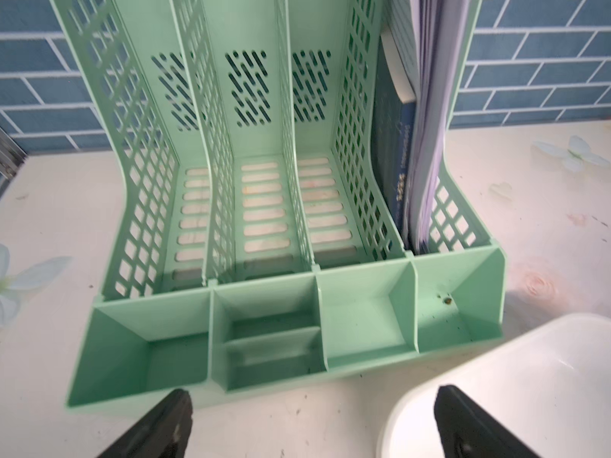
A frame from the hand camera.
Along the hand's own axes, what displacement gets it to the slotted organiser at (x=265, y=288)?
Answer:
Left: 39 millimetres; down: 34 millimetres; forward: 103 millimetres
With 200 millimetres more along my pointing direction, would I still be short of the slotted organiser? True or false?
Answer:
False
